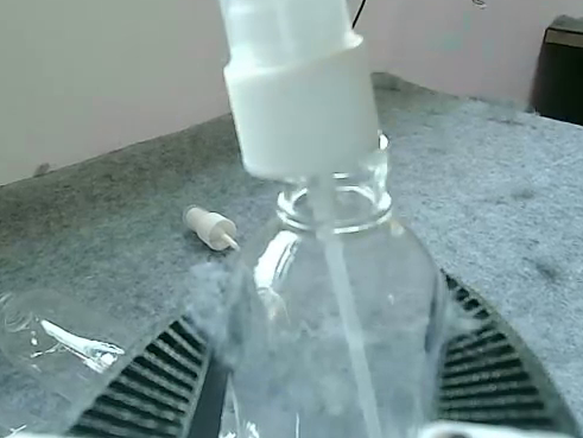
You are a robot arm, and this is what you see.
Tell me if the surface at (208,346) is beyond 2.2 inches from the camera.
Yes.
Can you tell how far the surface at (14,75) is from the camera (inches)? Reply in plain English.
The camera sees the surface at (14,75) at a depth of 16.3 inches.
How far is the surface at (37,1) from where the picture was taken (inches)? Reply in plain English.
The depth of the surface at (37,1) is 16.0 inches.
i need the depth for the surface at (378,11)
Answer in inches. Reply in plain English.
The depth at the surface at (378,11) is 27.7 inches.
